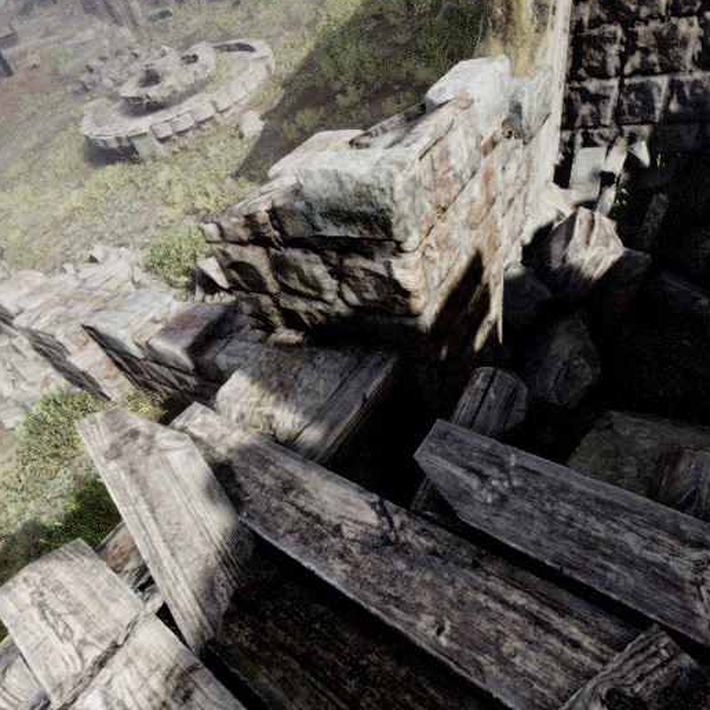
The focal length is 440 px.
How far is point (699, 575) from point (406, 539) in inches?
34.3

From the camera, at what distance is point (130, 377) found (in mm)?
6492

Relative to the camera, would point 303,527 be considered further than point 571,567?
Yes

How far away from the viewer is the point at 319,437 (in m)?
2.05

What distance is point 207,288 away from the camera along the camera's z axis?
7.62 meters

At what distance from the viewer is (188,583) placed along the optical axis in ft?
5.16

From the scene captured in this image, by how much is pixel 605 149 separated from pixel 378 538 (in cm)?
562

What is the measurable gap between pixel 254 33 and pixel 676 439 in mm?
18324

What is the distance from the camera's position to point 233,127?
1201cm

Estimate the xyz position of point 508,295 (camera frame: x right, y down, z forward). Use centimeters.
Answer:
(157, -59, 460)

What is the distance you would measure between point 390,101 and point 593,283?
22.8 ft

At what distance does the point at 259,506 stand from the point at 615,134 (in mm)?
5824

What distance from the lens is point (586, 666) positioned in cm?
118

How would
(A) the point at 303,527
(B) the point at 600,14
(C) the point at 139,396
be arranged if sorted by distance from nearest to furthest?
(A) the point at 303,527 → (B) the point at 600,14 → (C) the point at 139,396

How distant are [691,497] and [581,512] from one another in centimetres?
38

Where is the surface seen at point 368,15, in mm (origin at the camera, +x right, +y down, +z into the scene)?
(388, -9863, 13507)

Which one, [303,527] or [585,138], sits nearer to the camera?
[303,527]

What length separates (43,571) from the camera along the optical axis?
1.83m

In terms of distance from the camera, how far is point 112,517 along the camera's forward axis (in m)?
5.23

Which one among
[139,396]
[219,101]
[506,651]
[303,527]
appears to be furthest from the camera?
[219,101]

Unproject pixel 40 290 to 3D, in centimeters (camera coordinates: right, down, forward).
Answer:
(-485, -98, 680)

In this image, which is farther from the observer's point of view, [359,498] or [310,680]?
[359,498]

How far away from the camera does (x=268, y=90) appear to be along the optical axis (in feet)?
41.9
